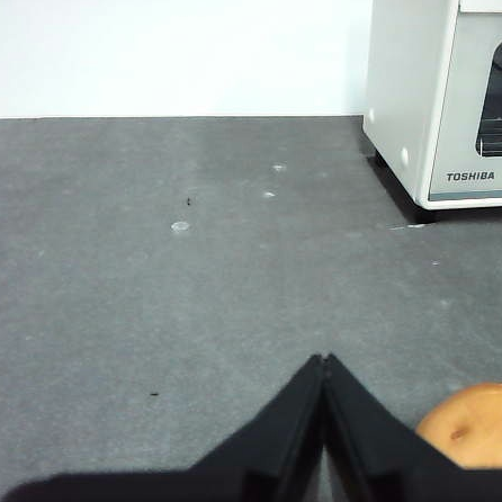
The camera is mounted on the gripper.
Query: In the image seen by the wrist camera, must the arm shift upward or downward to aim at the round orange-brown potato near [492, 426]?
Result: Shift down, then it points at the round orange-brown potato.
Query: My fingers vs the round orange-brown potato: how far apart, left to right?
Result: Approximately 2.5 inches right.
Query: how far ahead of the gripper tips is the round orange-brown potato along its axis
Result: Close to 2.2 inches.
